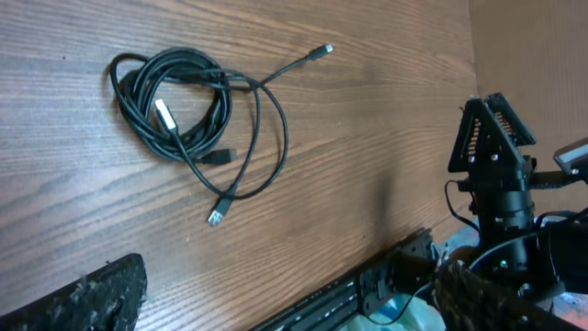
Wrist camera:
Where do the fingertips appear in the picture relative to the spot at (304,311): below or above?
above

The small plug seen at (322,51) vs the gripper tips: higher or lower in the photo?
higher

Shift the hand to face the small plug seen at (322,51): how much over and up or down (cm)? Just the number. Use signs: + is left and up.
(-3.4, 3.6)

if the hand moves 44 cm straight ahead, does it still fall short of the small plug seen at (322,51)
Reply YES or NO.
NO

